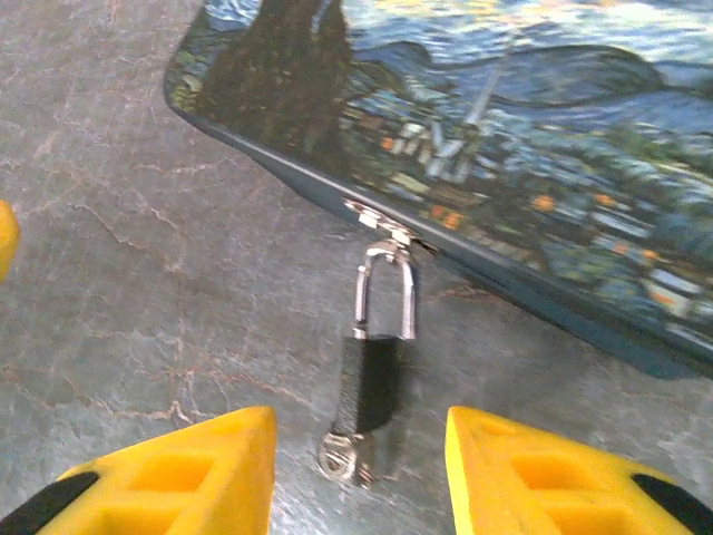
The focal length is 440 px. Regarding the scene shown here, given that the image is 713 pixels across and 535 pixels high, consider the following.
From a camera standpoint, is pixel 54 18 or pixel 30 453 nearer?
pixel 30 453

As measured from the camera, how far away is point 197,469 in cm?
7.2

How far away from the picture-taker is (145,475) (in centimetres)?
6.8

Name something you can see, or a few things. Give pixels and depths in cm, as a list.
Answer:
- padlock (373, 385): 13.8 cm

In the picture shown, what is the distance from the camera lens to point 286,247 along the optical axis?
0.629ft

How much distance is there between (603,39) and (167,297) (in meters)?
0.20

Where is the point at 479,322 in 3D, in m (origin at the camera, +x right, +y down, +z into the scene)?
(0.042, 0.021, 0.153)

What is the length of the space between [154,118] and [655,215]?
0.25m

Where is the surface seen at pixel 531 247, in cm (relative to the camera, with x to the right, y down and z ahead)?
(3.3, -0.3, 8.3)

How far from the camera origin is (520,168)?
8.7 cm

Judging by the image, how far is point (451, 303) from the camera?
0.16m

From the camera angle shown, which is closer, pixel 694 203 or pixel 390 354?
pixel 694 203

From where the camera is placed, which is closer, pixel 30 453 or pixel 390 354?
pixel 390 354

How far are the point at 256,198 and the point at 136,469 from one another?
153 mm

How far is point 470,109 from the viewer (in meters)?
0.09

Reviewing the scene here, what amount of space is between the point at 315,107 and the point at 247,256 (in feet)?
0.34

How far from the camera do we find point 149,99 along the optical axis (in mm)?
255

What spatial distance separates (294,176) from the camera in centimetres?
12.8
